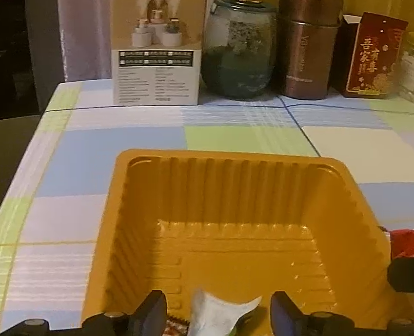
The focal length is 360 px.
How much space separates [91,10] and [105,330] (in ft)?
4.921

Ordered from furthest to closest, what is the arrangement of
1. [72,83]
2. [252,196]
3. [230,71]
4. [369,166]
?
[72,83] > [230,71] > [369,166] > [252,196]

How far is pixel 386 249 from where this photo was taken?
244 mm

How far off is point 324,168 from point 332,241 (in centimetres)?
7.1

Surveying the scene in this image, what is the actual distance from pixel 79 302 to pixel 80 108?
36.1cm

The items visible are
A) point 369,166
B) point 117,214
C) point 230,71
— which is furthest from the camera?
point 230,71

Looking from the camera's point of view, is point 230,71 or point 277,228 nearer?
point 277,228

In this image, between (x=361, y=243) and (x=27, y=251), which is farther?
(x=27, y=251)

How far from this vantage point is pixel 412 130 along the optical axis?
0.563m

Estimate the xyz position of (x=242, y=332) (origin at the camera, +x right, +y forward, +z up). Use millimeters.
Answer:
(26, 246, -119)

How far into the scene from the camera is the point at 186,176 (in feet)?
1.079

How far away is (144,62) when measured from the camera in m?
0.521

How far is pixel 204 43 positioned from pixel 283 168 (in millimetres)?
323

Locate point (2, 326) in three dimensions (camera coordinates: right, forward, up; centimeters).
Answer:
(-16.4, 23.5, -12.0)

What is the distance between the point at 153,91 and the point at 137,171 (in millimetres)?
261

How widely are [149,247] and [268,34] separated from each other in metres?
0.405

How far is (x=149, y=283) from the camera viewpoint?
0.284m

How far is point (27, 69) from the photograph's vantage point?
2.217ft

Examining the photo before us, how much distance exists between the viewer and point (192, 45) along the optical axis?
1.691ft

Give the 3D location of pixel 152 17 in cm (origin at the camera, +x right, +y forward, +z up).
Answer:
(-7.8, 48.4, 21.5)

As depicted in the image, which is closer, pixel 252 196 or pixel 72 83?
pixel 252 196

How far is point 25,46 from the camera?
64.6 centimetres

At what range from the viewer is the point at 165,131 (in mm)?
501
